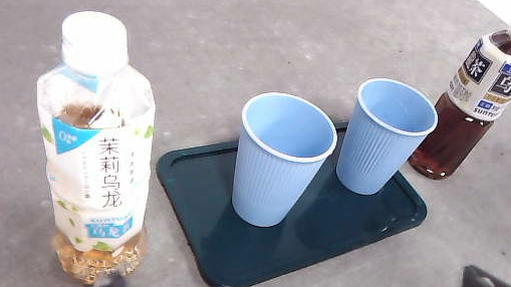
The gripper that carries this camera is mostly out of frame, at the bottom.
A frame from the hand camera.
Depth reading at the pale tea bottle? 25.1 cm
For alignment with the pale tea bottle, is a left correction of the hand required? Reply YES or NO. YES
